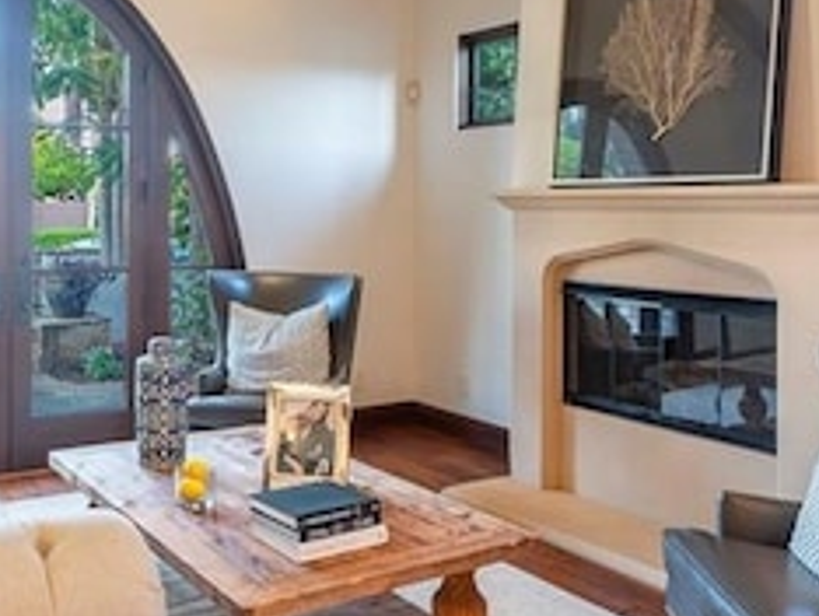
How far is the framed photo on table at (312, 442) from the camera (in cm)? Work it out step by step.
Edges: (307, 383), (307, 481)
Physical size ≈ 28.5 cm
Size in the image = 481 - 383 = 98 px
Focal length ≈ 980 px
Distance from the camera = focal length × physical size / size in the image = 980 × 28.5 / 98 = 285.0 cm
